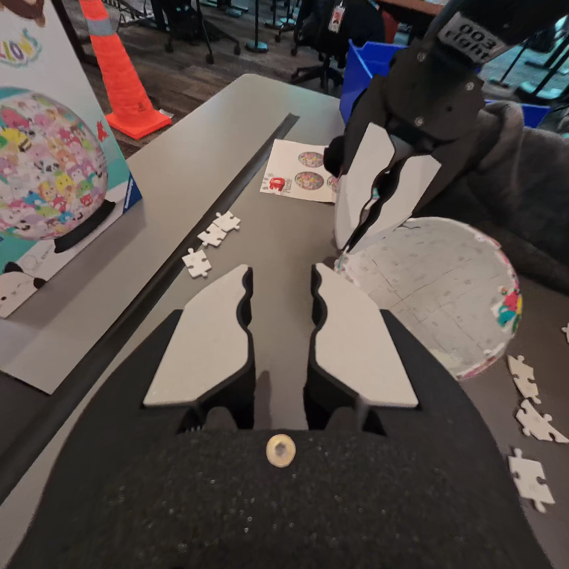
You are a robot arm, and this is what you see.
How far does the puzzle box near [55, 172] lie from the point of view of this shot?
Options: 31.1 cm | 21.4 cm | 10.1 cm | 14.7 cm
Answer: 21.4 cm
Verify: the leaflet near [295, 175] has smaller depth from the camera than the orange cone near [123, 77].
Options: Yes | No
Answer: Yes
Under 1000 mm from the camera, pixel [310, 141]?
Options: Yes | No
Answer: Yes
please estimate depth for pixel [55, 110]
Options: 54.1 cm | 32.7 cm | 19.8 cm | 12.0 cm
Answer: 19.8 cm
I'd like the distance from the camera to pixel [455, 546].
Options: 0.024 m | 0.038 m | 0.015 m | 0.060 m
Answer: 0.038 m
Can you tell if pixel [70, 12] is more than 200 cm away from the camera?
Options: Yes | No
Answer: Yes
